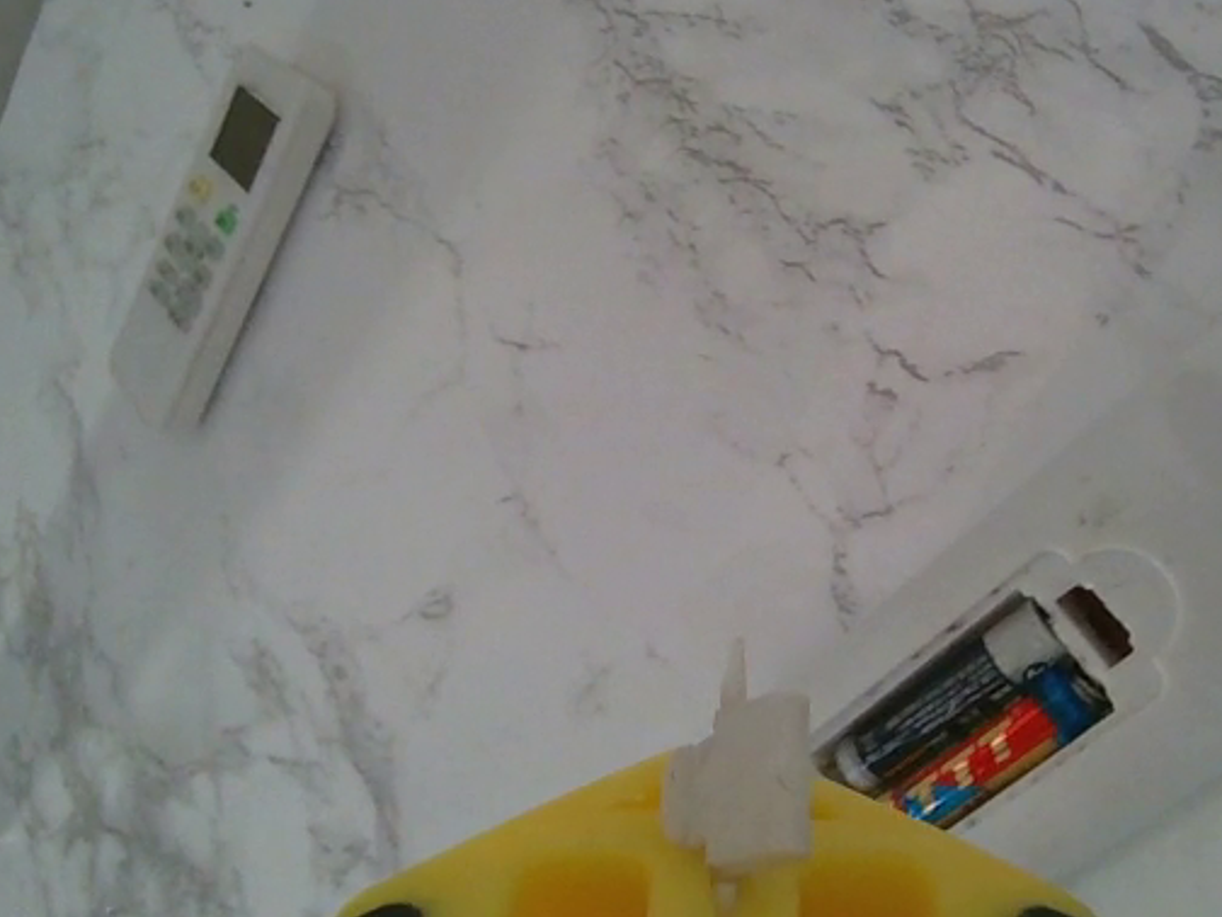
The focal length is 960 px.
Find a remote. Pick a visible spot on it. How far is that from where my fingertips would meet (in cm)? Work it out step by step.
Where the fingertips would meet: pixel (723, 808), depth ≈ 9.3 cm
Remote: pixel (272, 117), depth ≈ 30.5 cm
Forward = object depth - fingertip depth = 30.5 - 9.3 = 21.2 cm
Right of the fingertips ≈ -14.4 cm
Down from the fingertips ≈ -14.0 cm
Straight-line distance = sqrt(forward^2 + right^2 + down^2) = sqrt(21.2^2 + (-14.4)^2 + (-14.0)^2) = 29.2 cm
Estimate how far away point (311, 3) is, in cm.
33.4
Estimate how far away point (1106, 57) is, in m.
0.168
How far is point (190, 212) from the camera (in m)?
0.324
